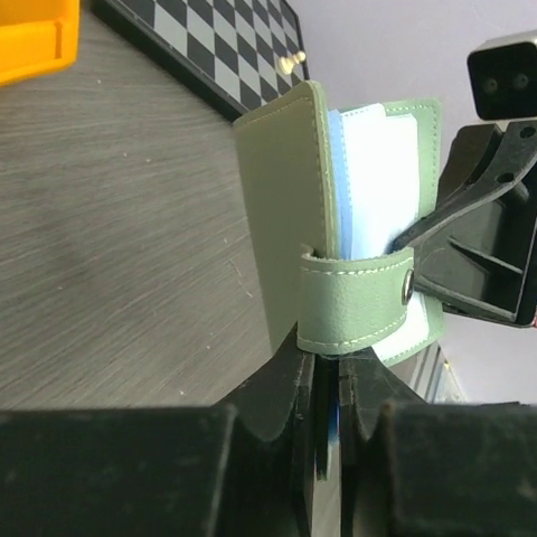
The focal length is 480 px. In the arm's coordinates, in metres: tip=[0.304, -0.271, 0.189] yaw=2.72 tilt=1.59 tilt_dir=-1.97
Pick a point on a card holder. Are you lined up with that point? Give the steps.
Card holder: at (345, 299)
Spot straight below the gripper: (13, 450)
Error right in the image ~ -0.026 m, after correcting for the viewing angle (in raw pixels, the point is right of the landing spot)
Error up in the image ~ -0.016 m, after correcting for the viewing angle (in raw pixels, the point is above the landing spot)
Image right, in the arm's axes = (cos(yaw), sin(yaw)) = (cos(2.72), sin(2.72)) = (-0.912, 0.409)
Image up, in the arm's axes = (-sin(yaw), cos(yaw)) = (-0.409, -0.912)
Move = error right * image right + error up * image up = -0.026 * (-0.912, 0.409) + (-0.016) * (-0.409, -0.912) = (0.030, 0.004) m
New position = tip + move = (0.304, -0.271) + (0.030, 0.004) = (0.334, -0.267) m
Length of the move = sqrt(0.030**2 + 0.004**2) = 0.030 m
Lined up (within 0.02 m)? 0.030 >= 0.02, so no
